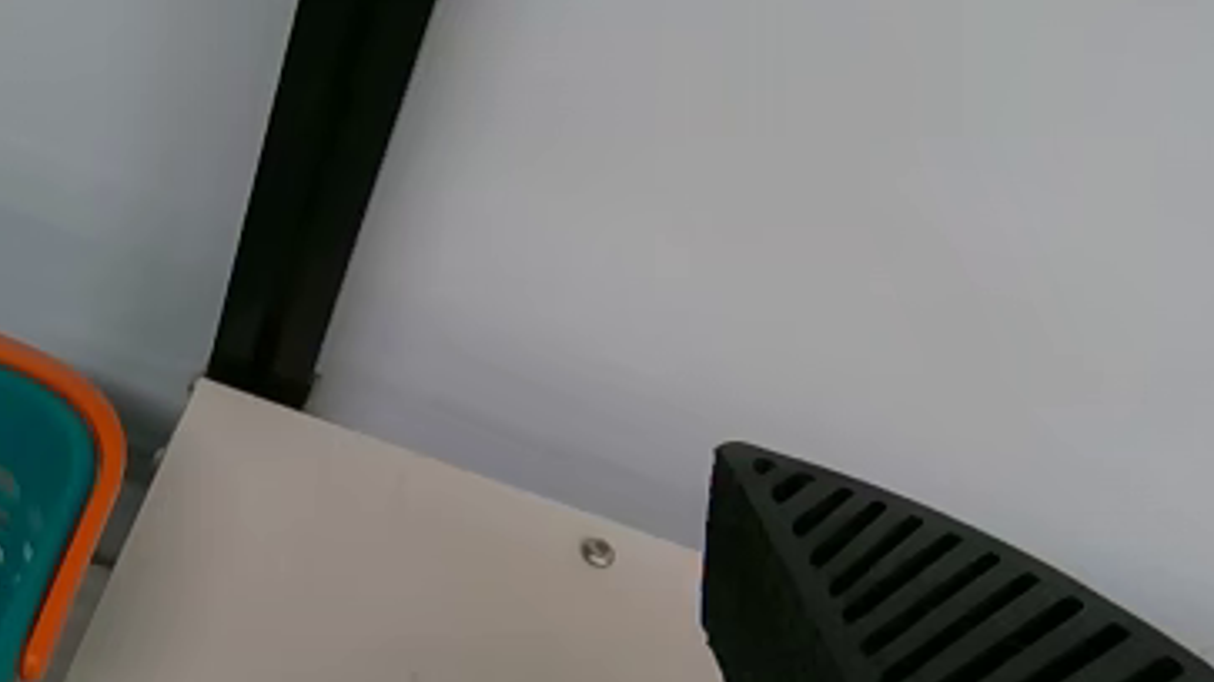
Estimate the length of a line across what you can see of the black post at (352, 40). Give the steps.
Physical size ≈ 4.2 cm
Endpoints: (296, 22), (414, 60)
Apparent size = √((414 − 296)² + (60 − 22)²) = 124 px
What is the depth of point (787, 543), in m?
0.113
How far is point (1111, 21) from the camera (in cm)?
43.4
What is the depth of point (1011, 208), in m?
0.489
